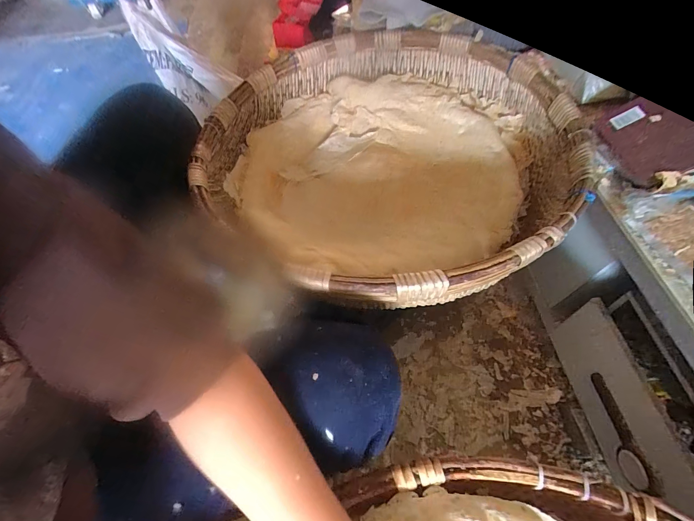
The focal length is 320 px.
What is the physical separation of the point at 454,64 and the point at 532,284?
0.586 metres

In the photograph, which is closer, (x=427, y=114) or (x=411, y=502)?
(x=411, y=502)

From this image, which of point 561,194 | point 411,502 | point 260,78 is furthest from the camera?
point 260,78

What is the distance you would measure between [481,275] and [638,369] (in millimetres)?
465

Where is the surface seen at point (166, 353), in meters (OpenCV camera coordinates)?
(-0.130, 0.067, 0.232)

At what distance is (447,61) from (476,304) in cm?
62.9

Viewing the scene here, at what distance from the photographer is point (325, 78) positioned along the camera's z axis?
2.943 ft

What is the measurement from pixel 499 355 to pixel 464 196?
1.397 ft

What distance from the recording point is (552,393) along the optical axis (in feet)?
2.393

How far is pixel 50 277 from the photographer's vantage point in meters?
0.186

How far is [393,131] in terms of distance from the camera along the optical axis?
80.6 cm

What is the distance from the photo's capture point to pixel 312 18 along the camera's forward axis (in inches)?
46.99

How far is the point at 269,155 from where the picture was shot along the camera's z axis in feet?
2.496

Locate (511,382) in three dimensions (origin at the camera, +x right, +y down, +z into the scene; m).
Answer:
(0.388, 0.288, 0.760)

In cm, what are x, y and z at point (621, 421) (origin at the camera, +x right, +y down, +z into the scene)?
(46.4, 27.1, 54.5)

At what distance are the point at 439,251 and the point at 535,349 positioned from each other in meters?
0.452

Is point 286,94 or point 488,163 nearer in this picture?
point 488,163

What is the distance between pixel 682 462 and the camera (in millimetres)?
546

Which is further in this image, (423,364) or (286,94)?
(286,94)

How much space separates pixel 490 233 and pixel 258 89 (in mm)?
625

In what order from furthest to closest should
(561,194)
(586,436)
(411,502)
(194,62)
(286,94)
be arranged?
(194,62) → (286,94) → (586,436) → (561,194) → (411,502)

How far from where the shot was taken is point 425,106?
79.5 centimetres

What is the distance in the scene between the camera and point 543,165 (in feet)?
2.069
